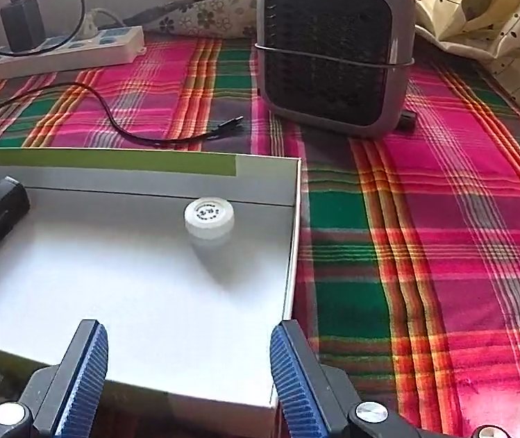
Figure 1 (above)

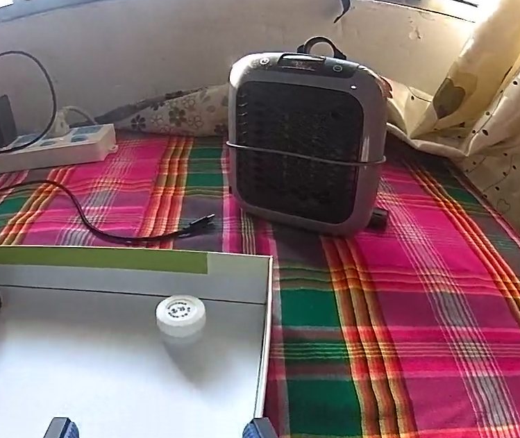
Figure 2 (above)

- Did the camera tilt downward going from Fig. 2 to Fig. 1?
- Yes.
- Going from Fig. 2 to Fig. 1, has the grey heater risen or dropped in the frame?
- Risen.
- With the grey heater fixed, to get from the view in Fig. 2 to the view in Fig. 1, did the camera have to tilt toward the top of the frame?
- No.
